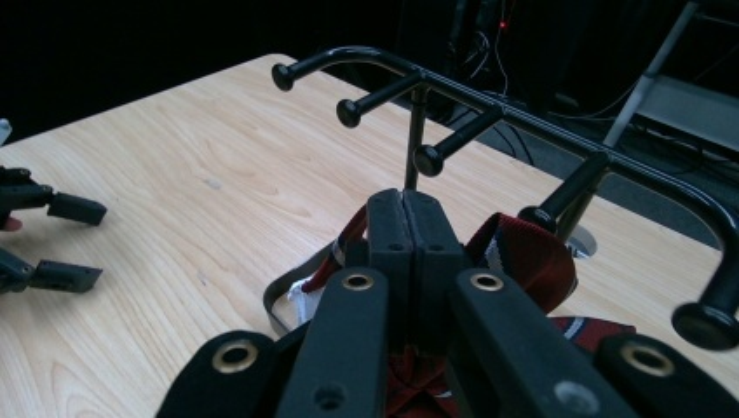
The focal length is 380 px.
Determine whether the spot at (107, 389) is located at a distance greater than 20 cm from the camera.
Yes
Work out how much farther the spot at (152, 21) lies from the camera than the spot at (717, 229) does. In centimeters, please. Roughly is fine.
85
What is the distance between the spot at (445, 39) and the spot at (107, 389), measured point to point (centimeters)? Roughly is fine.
149
